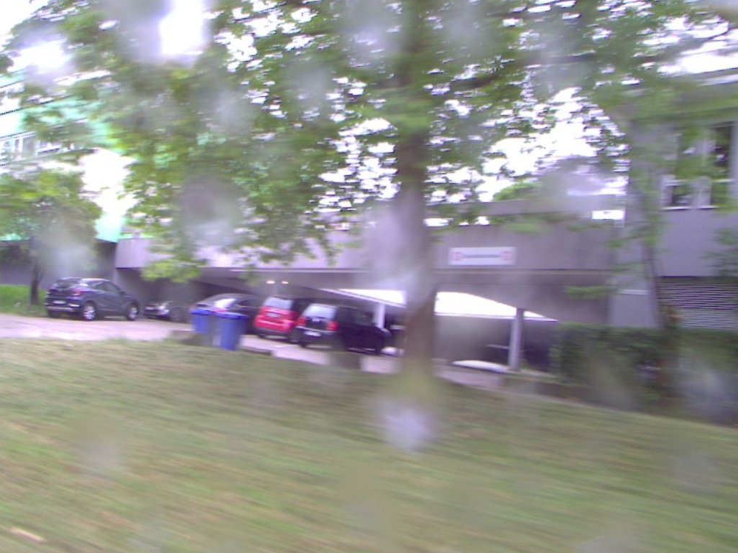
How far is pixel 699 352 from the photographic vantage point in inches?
581

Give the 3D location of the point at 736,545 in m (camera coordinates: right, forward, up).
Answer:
(2.70, 5.17, -1.91)

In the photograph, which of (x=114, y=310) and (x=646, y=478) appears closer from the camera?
(x=646, y=478)

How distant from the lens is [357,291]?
29918mm

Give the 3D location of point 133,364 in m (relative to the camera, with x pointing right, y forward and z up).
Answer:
(-4.19, 12.35, -1.50)

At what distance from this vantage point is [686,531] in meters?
5.35

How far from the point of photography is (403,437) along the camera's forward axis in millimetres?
7948

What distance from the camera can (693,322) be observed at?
1750 cm

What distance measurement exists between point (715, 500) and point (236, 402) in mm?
5729

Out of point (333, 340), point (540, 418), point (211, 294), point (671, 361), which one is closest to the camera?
point (540, 418)

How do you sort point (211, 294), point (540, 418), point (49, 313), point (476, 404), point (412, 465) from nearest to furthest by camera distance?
point (412, 465) → point (540, 418) → point (476, 404) → point (49, 313) → point (211, 294)

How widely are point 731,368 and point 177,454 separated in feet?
39.7

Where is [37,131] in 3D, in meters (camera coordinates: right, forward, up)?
(-3.34, 7.16, 1.40)

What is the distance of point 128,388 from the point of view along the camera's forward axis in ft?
31.6

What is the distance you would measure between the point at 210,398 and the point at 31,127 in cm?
391

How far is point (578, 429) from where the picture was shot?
9.12 m

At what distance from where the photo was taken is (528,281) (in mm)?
21946

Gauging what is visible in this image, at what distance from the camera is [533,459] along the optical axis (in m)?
7.38

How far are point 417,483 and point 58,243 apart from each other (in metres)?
24.9

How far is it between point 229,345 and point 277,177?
10.0 m

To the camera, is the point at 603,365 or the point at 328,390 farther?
the point at 603,365

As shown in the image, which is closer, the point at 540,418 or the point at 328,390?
the point at 540,418

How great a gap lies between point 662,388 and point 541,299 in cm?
1101
